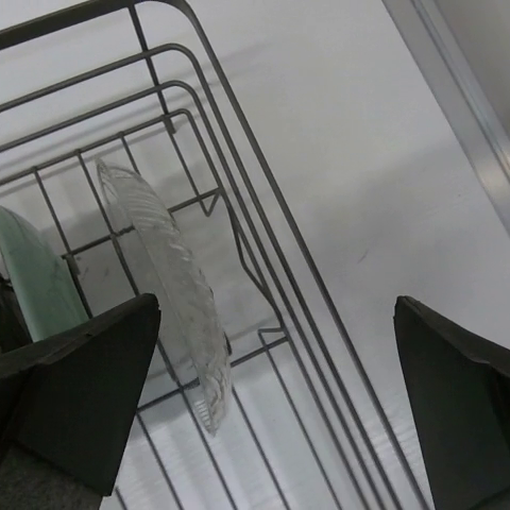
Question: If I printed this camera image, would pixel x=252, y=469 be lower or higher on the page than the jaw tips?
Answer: In the camera image, pixel x=252, y=469 appears lower than the jaw tips.

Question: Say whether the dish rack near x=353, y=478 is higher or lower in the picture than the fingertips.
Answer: The dish rack near x=353, y=478 is lower in the picture.

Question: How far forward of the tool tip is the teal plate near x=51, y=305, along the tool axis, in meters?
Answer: Close to 0.005 m.

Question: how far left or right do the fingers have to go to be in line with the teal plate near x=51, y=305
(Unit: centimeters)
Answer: For the teal plate near x=51, y=305: 8.7 cm to the left.

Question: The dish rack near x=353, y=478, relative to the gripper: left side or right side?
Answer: Right for the dish rack near x=353, y=478.

